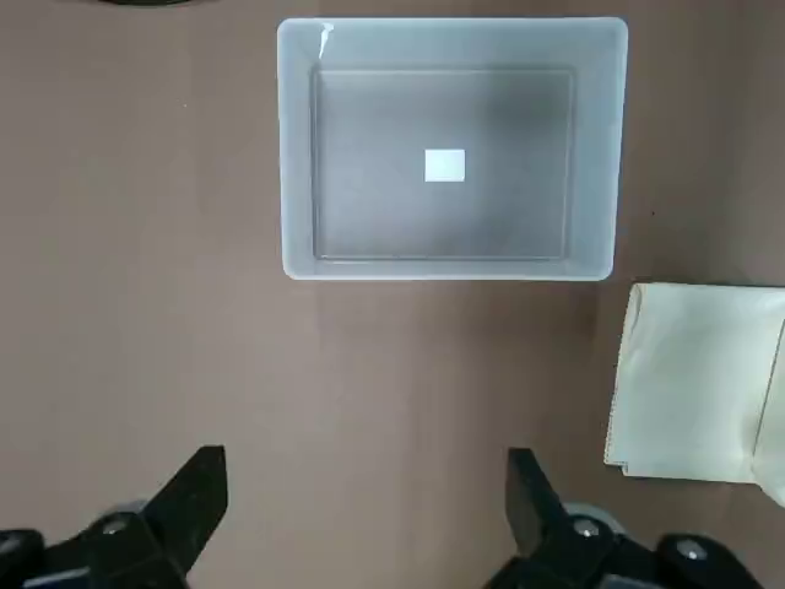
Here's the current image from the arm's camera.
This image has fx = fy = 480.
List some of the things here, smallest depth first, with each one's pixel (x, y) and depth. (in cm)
clear plastic bin: [411, 147], 54.9 cm
white folded cloth: [699, 394], 56.7 cm

